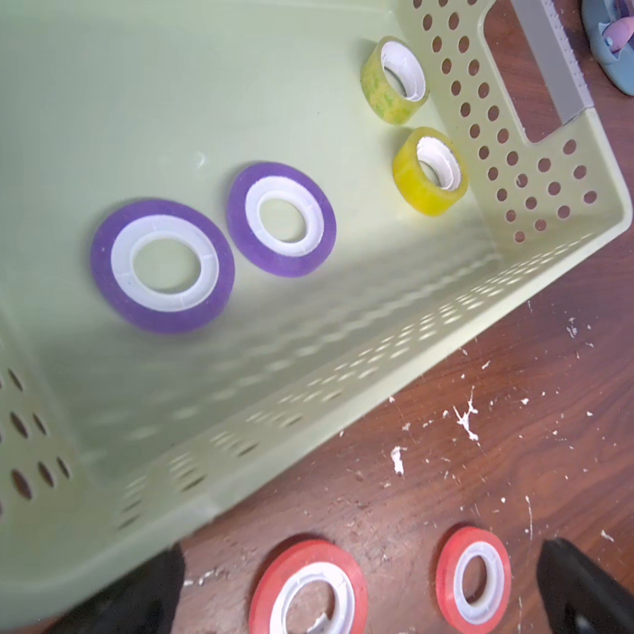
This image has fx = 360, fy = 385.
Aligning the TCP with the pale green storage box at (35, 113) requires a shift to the left.
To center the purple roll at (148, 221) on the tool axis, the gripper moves 0.091 meters left and 0.062 meters up.
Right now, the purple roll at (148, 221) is 0.144 meters from the gripper tips.
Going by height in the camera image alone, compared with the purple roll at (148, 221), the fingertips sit lower.
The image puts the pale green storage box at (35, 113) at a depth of 0.139 meters.
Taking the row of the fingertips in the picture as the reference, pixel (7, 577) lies below it.
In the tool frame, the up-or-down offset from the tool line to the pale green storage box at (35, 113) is 0.099 meters up.
